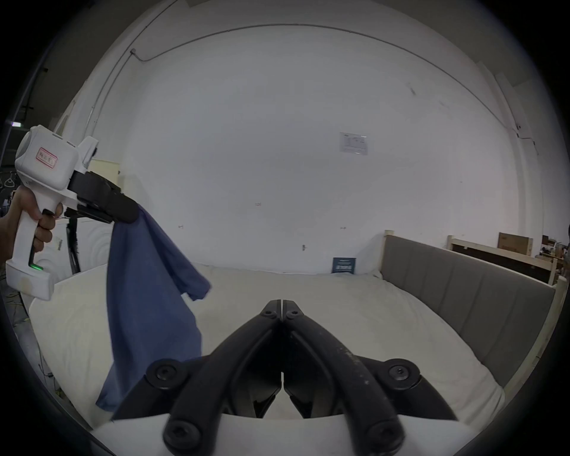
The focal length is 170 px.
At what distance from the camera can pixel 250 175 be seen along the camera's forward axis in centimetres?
114.3

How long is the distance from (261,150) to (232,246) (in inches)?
28.73

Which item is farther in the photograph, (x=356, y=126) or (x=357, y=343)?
(x=356, y=126)

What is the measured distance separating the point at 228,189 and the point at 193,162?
0.401 metres

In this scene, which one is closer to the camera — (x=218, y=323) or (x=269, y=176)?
(x=218, y=323)

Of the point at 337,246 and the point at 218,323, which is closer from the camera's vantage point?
the point at 218,323

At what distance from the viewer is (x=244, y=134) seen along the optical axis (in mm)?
1115

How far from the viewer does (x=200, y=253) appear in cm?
120.3

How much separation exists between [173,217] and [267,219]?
798 millimetres

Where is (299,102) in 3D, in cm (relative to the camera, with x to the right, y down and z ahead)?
(11.4, -98.0, 107.2)

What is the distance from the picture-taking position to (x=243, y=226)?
1.175 m

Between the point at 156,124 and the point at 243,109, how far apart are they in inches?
36.59

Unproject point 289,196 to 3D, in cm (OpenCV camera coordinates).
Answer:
(2.8, -22.4, 114.8)

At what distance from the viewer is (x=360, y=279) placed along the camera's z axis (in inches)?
39.97

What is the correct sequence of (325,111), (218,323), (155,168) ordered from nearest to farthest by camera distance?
(218,323) → (325,111) → (155,168)

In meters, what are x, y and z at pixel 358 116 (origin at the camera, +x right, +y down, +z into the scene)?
(0.579, -0.890, 1.067)

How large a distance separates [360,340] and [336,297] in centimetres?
32.7

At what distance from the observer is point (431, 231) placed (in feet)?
3.704

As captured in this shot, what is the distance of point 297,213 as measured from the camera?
115.6 centimetres

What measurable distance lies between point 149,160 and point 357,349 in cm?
196.3

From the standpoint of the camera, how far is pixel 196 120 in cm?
110.8

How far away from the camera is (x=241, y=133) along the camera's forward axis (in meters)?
1.114

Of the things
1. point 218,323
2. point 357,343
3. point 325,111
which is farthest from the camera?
point 325,111
